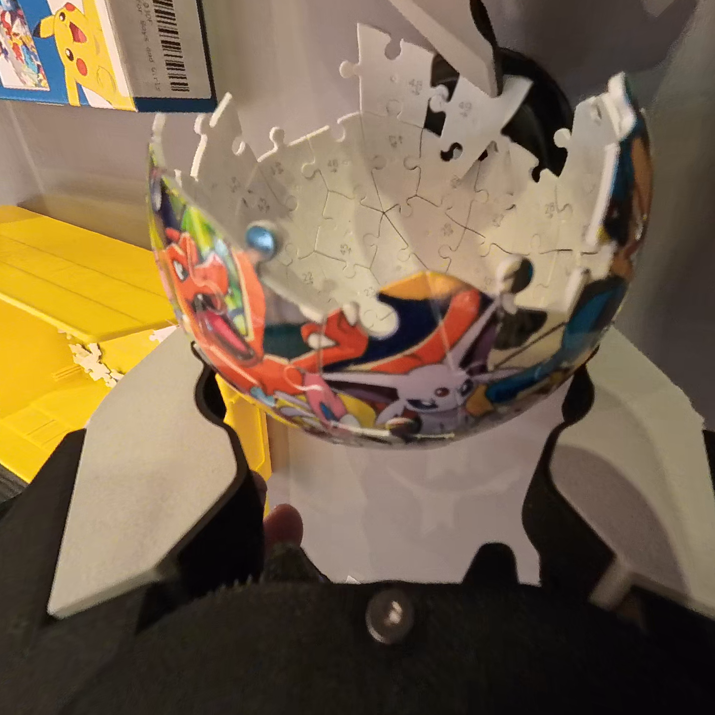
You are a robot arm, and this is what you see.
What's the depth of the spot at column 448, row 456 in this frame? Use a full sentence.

Along the camera's viewing axis, the spot at column 448, row 456 is 25cm out.

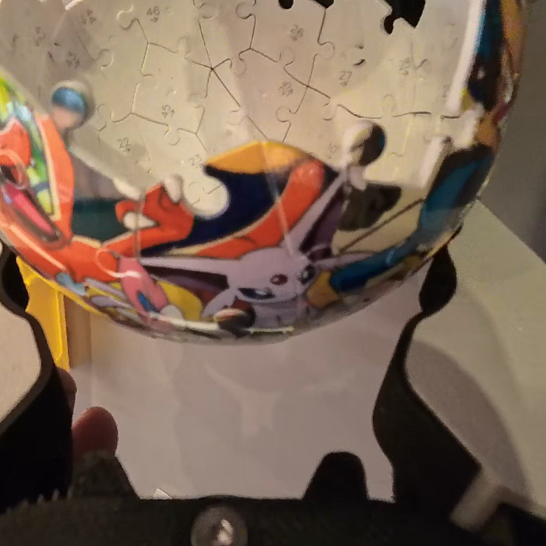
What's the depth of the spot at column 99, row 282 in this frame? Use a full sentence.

Along the camera's viewing axis, the spot at column 99, row 282 is 7cm out.

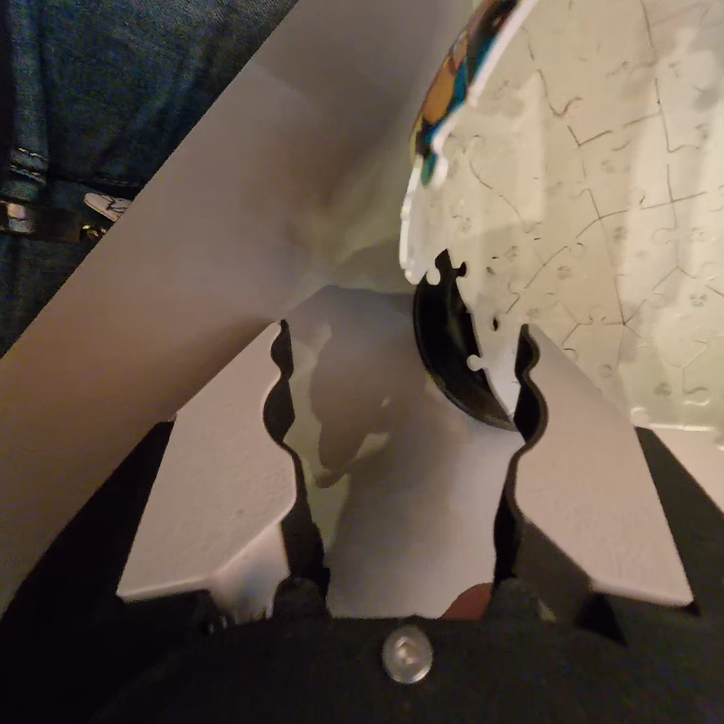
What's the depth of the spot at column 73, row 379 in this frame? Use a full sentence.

Along the camera's viewing axis, the spot at column 73, row 379 is 15cm out.

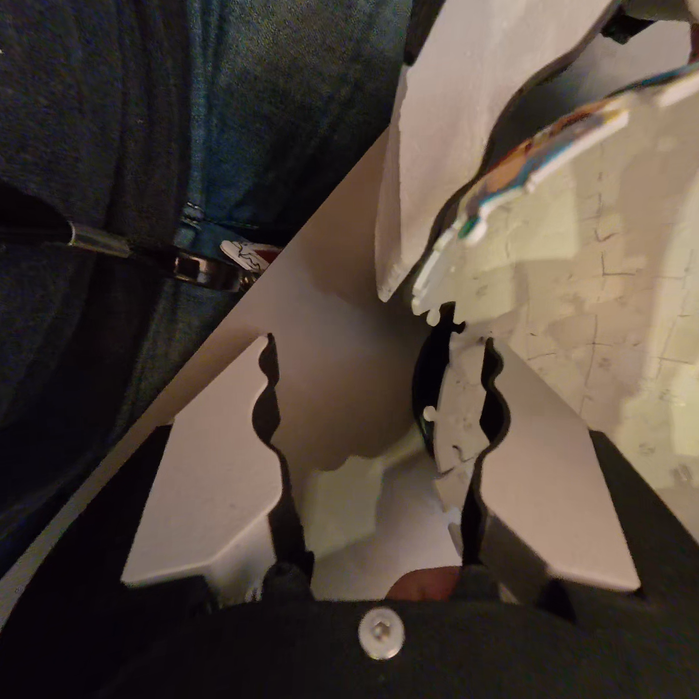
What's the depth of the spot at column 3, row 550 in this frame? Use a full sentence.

Along the camera's viewing axis, the spot at column 3, row 550 is 16cm out.

